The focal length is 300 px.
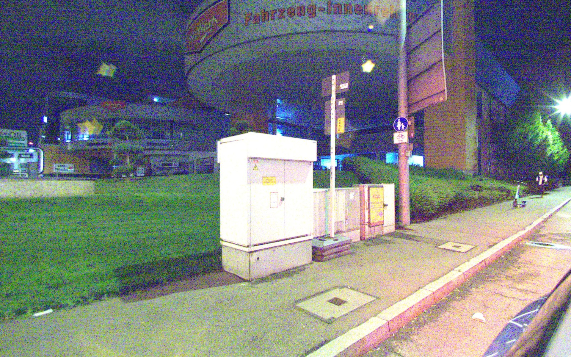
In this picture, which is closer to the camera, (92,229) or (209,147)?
(92,229)

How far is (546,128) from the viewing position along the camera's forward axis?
94.3ft

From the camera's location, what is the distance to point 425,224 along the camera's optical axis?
27.1ft

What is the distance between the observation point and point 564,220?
10015mm

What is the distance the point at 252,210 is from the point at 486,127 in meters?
39.9

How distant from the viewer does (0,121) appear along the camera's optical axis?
2512 inches

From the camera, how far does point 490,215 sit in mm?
10407

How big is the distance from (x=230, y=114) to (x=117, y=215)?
45402 millimetres

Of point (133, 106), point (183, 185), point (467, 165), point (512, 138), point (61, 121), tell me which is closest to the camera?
point (183, 185)

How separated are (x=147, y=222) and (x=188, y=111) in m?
48.1

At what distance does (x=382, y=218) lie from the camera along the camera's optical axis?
689 cm

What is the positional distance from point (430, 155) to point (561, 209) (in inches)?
509

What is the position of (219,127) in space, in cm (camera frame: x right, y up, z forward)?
(-1144, 836, 5422)

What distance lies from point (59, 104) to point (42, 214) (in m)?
61.7

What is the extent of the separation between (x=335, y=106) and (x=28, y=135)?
209 feet

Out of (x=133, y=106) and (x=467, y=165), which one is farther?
(x=133, y=106)

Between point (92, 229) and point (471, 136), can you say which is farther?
point (471, 136)

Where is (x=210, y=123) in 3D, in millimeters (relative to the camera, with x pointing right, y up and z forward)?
(-12837, 8877, 52875)

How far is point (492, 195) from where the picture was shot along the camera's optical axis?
698 inches

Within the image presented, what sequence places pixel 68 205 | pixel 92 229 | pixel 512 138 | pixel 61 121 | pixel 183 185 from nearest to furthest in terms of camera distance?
pixel 92 229, pixel 68 205, pixel 183 185, pixel 512 138, pixel 61 121

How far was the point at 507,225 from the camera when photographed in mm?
8201

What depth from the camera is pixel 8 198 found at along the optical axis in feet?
18.5

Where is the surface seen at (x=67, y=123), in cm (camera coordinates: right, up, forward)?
(-3714, 869, 5114)
